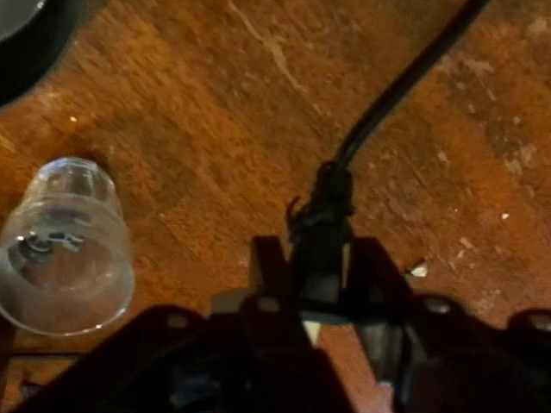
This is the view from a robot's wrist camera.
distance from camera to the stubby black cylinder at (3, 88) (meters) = 0.207
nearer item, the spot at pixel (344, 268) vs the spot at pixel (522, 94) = spot at pixel (344, 268)
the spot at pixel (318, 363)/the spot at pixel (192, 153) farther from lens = spot at pixel (192, 153)
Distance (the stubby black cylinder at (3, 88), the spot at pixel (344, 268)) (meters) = 0.129
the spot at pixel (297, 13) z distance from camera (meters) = 0.248
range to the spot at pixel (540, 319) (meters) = 0.128
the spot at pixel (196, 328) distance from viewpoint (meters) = 0.118
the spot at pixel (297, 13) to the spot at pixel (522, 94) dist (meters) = 0.109
